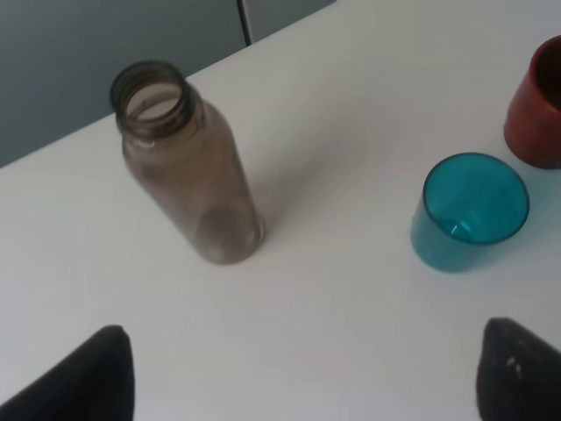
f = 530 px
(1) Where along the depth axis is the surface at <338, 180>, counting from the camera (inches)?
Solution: roughly 19.2 inches
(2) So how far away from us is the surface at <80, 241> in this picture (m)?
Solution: roughly 0.483 meters
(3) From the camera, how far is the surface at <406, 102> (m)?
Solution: roughly 0.514 meters
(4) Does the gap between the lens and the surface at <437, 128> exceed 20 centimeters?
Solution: yep
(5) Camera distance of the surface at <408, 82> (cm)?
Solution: roughly 52.4 centimeters
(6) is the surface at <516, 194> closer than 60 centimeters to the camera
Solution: yep
